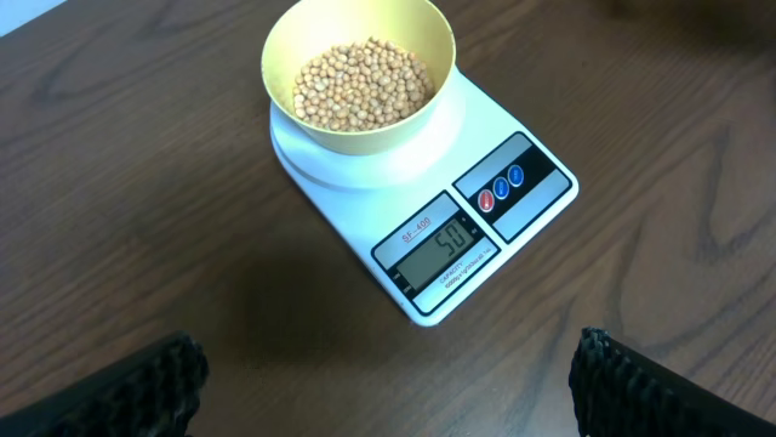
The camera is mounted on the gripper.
In the plane at right angles to the fingers, the tool must move to align with the bowl at 358,66 by 23 millimeters left and 47 millimeters up.
Only counting the approach direction, the bowl at 358,66 is forward of the fingertip plane by 226 millimeters.
To be in line with the scale at 467,231, the fingertips should slide 51 millimeters right.
The forward distance from the fingertips along the gripper's axis to the scale at 467,231 is 160 millimeters.
